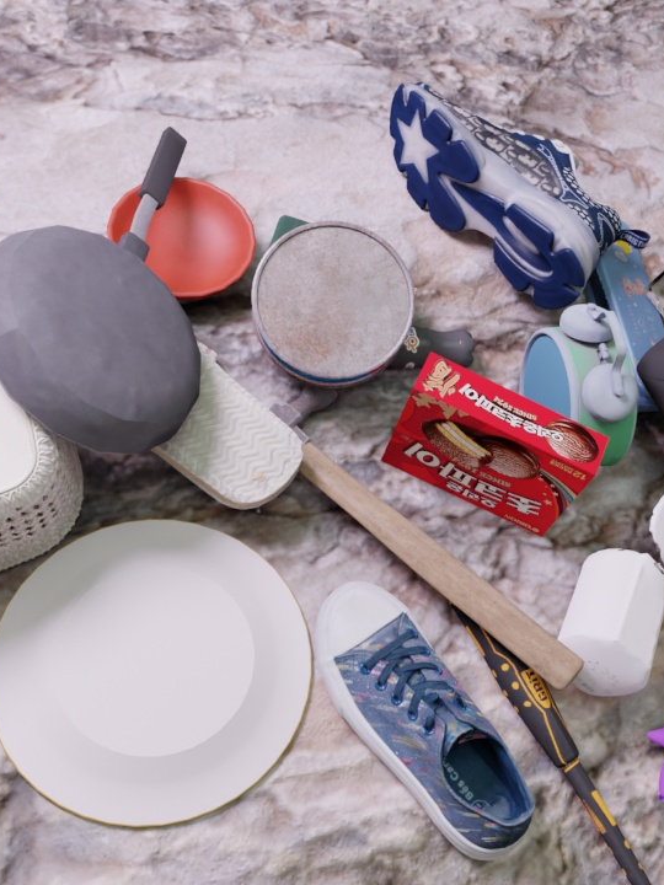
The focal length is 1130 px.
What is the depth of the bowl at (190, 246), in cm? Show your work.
Edge pixels: (132, 188), (237, 281)
Physical size across the view ≈ 12.0 cm
Size in the image = √((237 - 132)² + (281 - 188)²) = 140 px
Distance = focal length · physical size / size in the image = 1130 · 12.0 / 140 = 96.9 cm
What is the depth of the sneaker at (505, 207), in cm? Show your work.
Edge pixels: (393, 95), (595, 265)
Physical size across the view ≈ 24.7 cm
Size in the image = √((595 - 393)² + (265 - 95)²) = 264 px
Distance = focal length · physical size / size in the image = 1130 · 24.7 / 264 = 105.7 cm
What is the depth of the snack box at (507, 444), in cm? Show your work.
Edge pixels: (405, 403), (585, 487)
Physical size across the view ≈ 16.1 cm
Size in the image = √((585 - 405)² + (487 - 403)²) = 199 px
Distance = focal length · physical size / size in the image = 1130 · 16.1 / 199 = 91.4 cm
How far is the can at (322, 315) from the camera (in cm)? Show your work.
Edge pixels: (331, 221), (331, 388)
Physical size across the view ≈ 13.6 cm
Size in the image = 388 - 221 = 167 px
Distance = focal length · physical size / size in the image = 1130 · 13.6 / 167 = 92.0 cm
